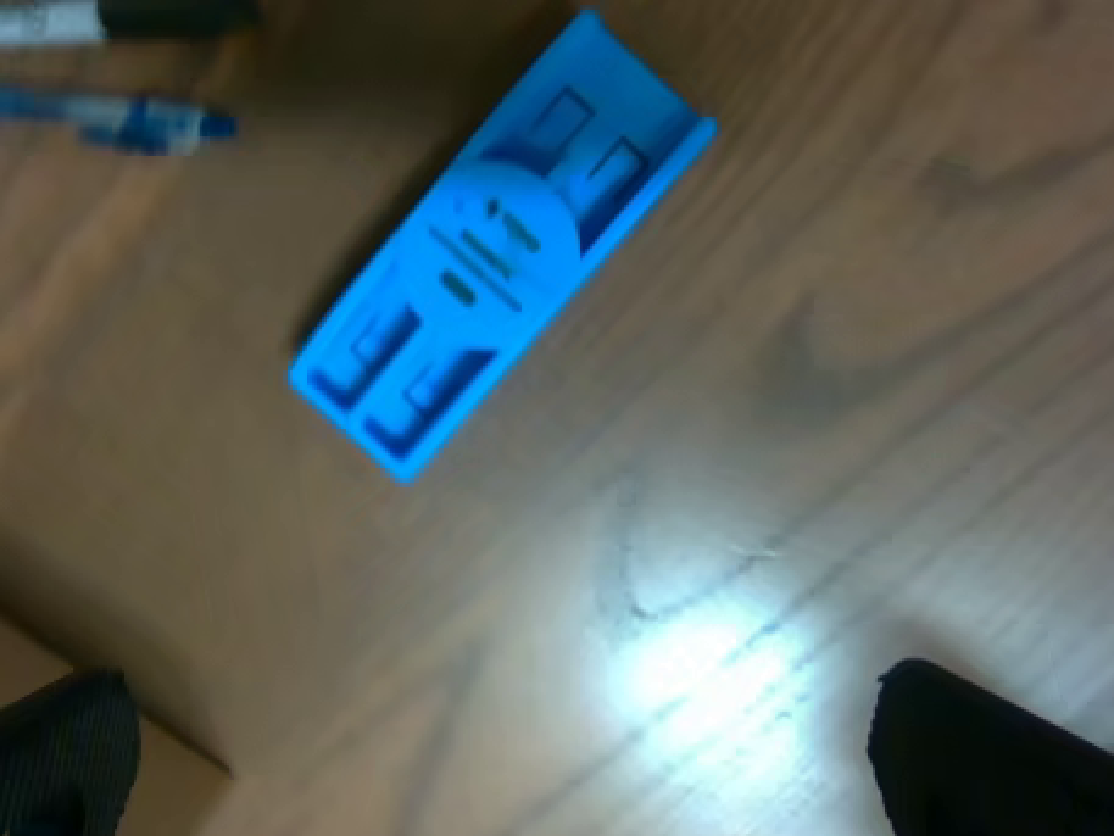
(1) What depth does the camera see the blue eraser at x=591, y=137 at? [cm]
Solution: 23.8 cm
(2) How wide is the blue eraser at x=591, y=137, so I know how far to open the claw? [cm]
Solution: 5.0 cm
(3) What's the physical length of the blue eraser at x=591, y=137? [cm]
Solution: 14.3 cm
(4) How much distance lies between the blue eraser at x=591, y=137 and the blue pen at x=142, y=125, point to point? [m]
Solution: 0.143 m
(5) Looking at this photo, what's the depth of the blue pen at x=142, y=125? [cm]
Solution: 25.3 cm
